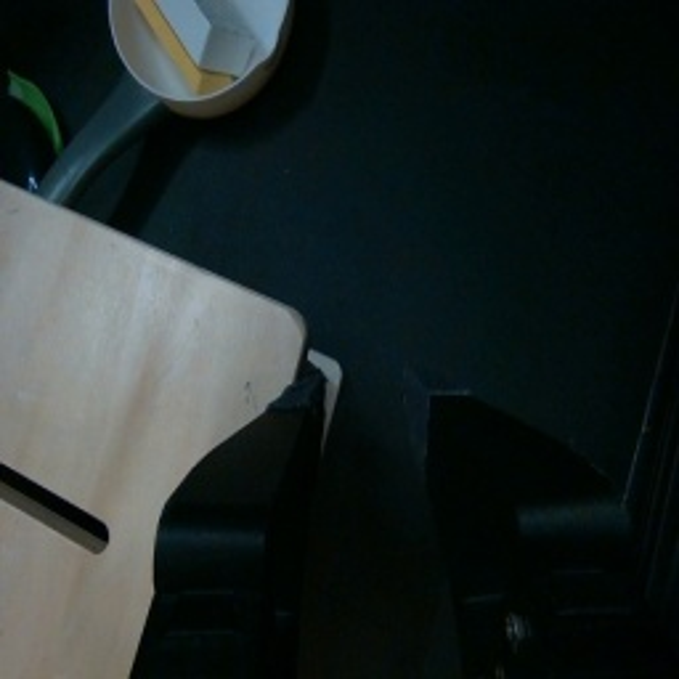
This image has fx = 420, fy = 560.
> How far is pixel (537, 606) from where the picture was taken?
Roughly 6.8 cm from the viewpoint.
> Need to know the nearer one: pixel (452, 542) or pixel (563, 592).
Going with pixel (563, 592).
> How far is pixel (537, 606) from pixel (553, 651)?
0.6 cm
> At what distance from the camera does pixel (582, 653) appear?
6.3 cm, roughly.
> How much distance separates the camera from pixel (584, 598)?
The depth is 6.8 cm.
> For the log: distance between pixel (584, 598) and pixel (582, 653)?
About 0.8 cm apart.
